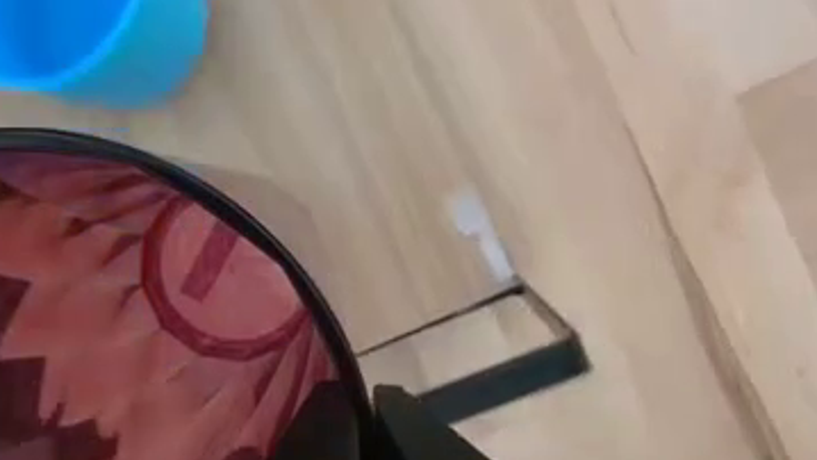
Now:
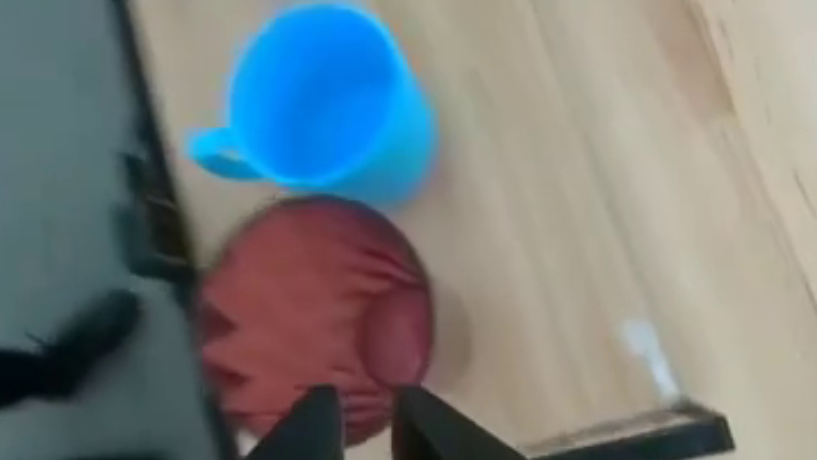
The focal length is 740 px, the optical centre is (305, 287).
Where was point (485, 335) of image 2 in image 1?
[297, 236]
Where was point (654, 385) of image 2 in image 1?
[486, 267]
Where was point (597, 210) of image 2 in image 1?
[406, 73]
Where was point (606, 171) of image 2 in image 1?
[411, 22]
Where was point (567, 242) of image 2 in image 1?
[377, 115]
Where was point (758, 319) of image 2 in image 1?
[583, 175]
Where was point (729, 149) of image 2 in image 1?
out of view
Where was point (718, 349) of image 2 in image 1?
[545, 213]
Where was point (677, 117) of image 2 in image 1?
out of view
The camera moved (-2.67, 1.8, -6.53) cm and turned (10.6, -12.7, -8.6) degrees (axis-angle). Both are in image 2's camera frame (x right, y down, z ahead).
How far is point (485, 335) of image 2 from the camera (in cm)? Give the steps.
Same point in image 1: (297, 236)
Lens distortion: small
Without the rotation = (297, 236) rotated by (-10.6, 12.7, 8.6) degrees = (461, 386)
Disparity in y = 386 - 335 = 51 px
Pixels from centre = 386 - 287 = 99 px
Depth = (focal length * move down - pixels from centre * move ahead) / disparity = (740 * 1.8 - 99 * (-6.53)) / 51 = (1332 - (-646.47)) / 51 = 1978.47 / 51 = 38.8 cm
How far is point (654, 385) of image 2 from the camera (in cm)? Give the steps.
Same point in image 1: (486, 267)
Lens distortion: small
Without the rotation = (486, 267) rotated by (-10.6, 12.7, 8.6) degrees = (668, 453)
Disparity in y = 453 - 385 = 68 px
Pixels from centre = 453 - 287 = 166 px
Depth = (focal length * move down - pixels from centre * move ahead) / disparity = (740 * 1.8 - 166 * (-6.53)) / 68 = (1332 - (-1083.98)) / 68 = 2415.98 / 68 = 35.5 cm
